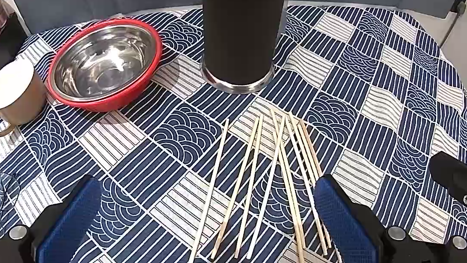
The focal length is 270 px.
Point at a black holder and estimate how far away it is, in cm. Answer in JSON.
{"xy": [244, 29], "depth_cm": 30.7}
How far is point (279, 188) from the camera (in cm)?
29.9
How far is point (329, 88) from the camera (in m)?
0.390
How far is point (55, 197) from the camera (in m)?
0.288
